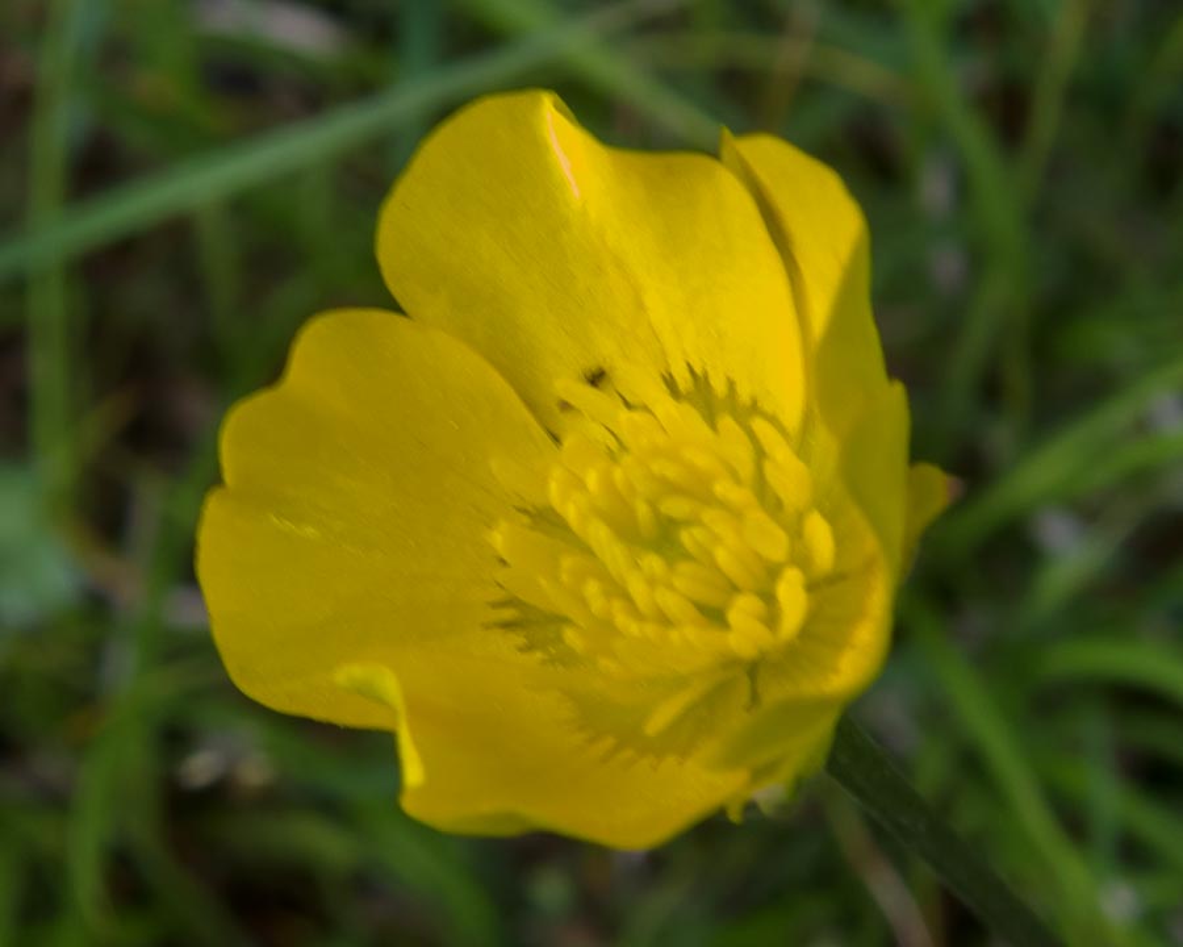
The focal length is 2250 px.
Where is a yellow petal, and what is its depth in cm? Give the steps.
Pixel: (590, 258)
Edge pixels: (397, 187), (799, 341)
Size in the image = √((799 - 397)² + (341 - 187)²) = 430 px
Real size ≈ 1.3 cm
Depth = focal length · real size / size in the image = 2250 · 1.3 / 430 = 6.8 cm
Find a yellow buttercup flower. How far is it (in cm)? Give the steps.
Pixel: (581, 482)
Edge pixels: (402, 797), (786, 145)
Size in the image = √((786 - 402)² + (797 - 145)²) = 757 px
Real size ≈ 2.2 cm
Depth = focal length · real size / size in the image = 2250 · 2.2 / 757 = 6.5 cm
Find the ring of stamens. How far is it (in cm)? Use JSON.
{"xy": [669, 535], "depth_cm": 6.6}
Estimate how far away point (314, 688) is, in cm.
6.3
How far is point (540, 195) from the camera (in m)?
0.07
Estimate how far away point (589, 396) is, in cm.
6.7
